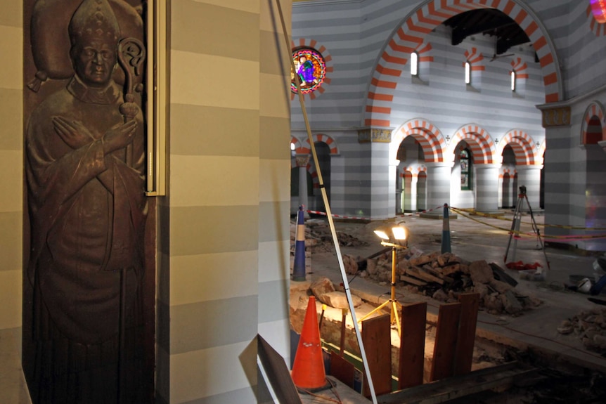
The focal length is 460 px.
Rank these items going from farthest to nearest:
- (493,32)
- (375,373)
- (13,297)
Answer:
(493,32)
(375,373)
(13,297)

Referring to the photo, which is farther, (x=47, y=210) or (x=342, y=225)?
(x=342, y=225)

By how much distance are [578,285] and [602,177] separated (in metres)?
3.75

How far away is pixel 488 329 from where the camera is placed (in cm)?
466

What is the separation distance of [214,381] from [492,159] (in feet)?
59.5

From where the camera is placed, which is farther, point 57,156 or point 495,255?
point 495,255

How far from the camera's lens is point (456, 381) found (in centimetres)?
379

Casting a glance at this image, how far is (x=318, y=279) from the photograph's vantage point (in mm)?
6238

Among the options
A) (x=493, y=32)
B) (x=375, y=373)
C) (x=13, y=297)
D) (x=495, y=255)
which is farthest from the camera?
(x=493, y=32)

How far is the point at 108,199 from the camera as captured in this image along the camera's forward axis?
2145 mm

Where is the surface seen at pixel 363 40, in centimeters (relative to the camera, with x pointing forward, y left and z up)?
(1453, -191, 515)

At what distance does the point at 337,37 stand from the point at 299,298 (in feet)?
37.0

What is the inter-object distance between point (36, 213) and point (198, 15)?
1.20 m

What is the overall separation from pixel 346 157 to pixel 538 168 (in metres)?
9.93

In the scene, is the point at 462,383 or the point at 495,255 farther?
the point at 495,255

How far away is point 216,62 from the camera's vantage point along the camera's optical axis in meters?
2.32

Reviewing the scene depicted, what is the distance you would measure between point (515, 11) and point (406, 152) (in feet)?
32.3

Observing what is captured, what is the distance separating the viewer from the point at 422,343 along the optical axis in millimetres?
3775

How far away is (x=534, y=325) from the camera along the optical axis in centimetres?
476

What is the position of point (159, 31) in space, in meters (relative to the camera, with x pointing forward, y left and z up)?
(2.19, 0.69, 0.81)

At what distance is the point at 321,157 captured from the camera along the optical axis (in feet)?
57.1

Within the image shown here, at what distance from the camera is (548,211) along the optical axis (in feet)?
32.9

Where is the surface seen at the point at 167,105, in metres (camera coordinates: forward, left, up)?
(2.21, 0.65, 0.47)
